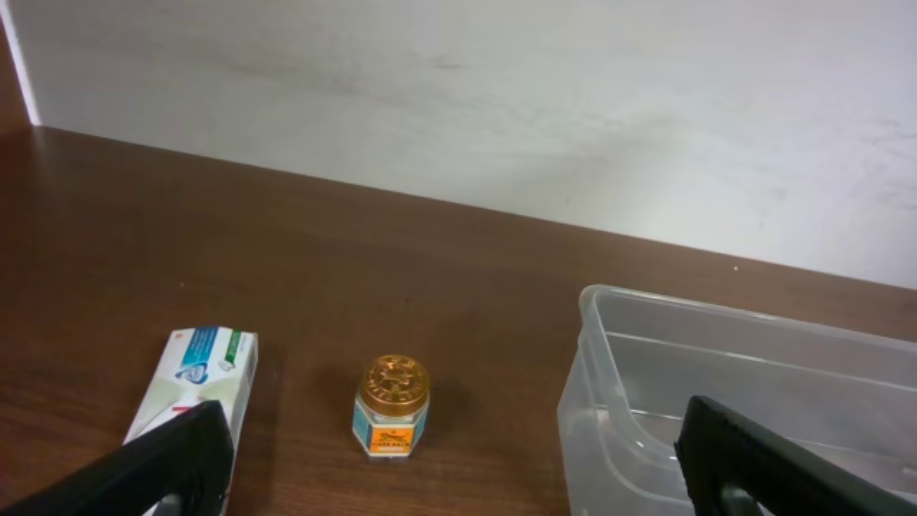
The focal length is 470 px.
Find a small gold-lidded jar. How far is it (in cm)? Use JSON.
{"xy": [393, 393], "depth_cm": 25.6}
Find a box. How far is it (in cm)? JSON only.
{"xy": [205, 370], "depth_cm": 26.8}
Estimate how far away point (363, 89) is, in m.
0.561
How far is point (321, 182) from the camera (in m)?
0.608
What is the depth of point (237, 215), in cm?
49.3
